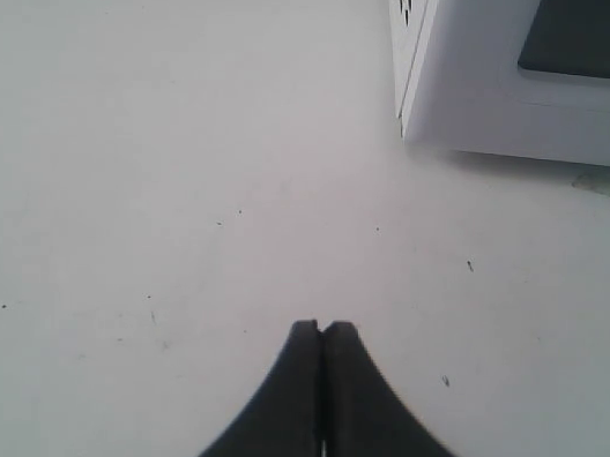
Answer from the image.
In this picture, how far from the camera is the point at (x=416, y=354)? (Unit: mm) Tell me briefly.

Looking through the camera, the point at (x=416, y=354) is about 263 millimetres away.

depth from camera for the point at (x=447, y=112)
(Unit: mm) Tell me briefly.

The point at (x=447, y=112) sits 318 millimetres from the camera.

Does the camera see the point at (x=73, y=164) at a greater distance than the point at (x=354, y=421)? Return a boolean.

true

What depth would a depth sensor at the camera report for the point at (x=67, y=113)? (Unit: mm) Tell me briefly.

The point at (x=67, y=113) lies at roughly 378 millimetres from the camera.

